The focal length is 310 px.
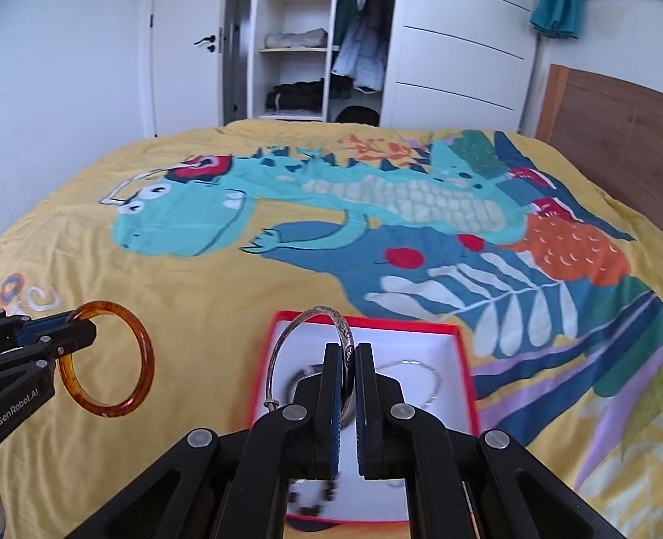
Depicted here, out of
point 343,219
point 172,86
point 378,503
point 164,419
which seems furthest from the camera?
point 172,86

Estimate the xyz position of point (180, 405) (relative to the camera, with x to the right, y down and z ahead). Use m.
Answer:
(-0.159, 0.141, 0.268)

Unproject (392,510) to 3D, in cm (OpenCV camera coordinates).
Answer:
(5.0, 20.9, 20.0)

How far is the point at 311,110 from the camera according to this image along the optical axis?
146.7 centimetres

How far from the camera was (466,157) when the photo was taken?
2.795ft

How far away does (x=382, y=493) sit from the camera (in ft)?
0.701

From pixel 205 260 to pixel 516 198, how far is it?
0.670 meters

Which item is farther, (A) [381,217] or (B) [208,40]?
(B) [208,40]

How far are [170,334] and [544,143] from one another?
1071 millimetres

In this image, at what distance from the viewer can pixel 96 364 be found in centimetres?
28.7

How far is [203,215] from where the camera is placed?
0.549 metres

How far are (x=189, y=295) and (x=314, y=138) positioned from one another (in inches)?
28.65

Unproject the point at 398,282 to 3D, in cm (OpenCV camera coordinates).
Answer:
(9.2, 1.7, 41.5)

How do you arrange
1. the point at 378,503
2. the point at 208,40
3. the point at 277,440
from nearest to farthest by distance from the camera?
the point at 277,440 → the point at 378,503 → the point at 208,40

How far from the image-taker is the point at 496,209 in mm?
606

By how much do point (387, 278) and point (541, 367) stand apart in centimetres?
24.2

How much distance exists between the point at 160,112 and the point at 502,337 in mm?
2489

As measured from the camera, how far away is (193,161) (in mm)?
779

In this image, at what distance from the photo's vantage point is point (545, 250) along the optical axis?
464 mm

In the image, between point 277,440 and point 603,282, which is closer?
point 277,440

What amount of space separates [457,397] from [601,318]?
279mm

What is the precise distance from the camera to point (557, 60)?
877mm

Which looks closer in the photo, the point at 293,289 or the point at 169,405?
the point at 169,405
